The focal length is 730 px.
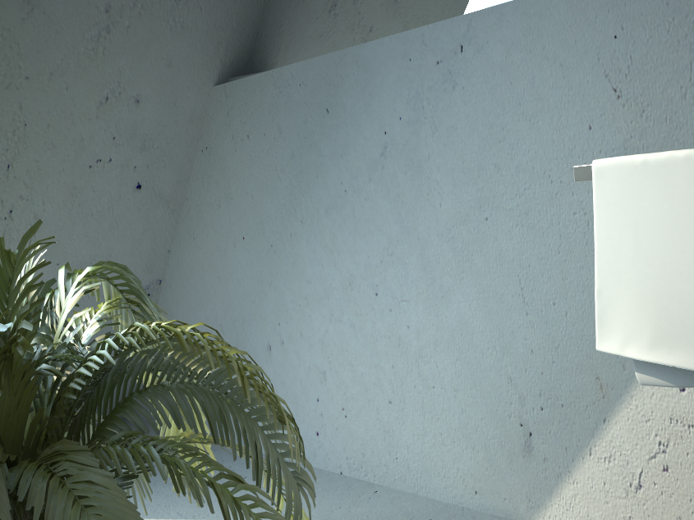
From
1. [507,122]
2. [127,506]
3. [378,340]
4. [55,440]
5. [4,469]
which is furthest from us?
[378,340]

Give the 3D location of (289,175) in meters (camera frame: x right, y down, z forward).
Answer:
(-0.17, -0.25, 2.14)

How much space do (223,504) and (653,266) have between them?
811 mm

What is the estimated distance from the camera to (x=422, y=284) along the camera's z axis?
1871 millimetres

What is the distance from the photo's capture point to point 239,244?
2.36m

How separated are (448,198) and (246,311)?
0.91 meters

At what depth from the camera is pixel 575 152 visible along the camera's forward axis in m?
1.52

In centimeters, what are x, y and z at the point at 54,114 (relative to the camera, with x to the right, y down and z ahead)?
(-80, -40, 199)

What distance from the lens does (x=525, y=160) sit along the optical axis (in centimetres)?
161

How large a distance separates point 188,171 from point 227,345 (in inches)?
52.2

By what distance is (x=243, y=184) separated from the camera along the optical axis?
2.29 m

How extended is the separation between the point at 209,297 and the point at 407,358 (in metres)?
0.87

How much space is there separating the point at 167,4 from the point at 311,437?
135 centimetres

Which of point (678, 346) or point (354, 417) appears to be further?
point (354, 417)

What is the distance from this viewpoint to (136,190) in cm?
236

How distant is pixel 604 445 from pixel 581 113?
73 cm

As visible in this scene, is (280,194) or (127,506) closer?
(127,506)

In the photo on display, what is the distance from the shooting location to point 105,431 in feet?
4.14

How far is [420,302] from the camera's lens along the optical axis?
6.19ft

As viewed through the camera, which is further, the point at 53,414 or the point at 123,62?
the point at 123,62

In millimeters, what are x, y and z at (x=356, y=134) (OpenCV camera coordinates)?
(24, -336, 1934)

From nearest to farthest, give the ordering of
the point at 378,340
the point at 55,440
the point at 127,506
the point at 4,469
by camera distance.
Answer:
the point at 127,506, the point at 4,469, the point at 55,440, the point at 378,340

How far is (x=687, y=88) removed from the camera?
1.35m
